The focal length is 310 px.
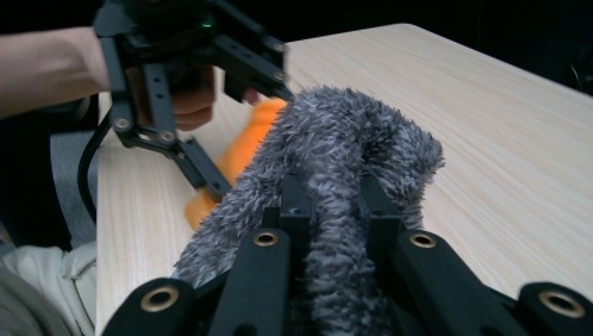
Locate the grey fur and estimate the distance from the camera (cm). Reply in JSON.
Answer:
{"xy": [350, 147], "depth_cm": 9.0}

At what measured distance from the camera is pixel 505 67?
480mm

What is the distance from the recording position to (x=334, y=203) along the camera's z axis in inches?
3.13

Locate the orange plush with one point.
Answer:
(244, 150)

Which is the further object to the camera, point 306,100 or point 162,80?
point 162,80

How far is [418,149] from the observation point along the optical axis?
0.098 meters

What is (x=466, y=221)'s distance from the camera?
25.1 cm

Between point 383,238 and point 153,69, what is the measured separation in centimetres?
15.2

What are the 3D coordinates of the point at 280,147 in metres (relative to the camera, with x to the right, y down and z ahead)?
(-0.005, -0.006, 0.098)

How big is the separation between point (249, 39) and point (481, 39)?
144.1cm

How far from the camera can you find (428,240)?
7.1 cm

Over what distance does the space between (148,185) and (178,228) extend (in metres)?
0.065

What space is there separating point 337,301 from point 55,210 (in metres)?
0.479

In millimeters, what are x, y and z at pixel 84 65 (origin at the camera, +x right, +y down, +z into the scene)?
(-166, -80, 236)

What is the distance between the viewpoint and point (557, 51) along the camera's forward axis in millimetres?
1237

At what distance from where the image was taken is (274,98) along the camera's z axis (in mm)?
179

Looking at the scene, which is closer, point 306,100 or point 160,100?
point 306,100

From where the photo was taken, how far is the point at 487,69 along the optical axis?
0.477 meters

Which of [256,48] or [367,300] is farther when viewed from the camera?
[256,48]
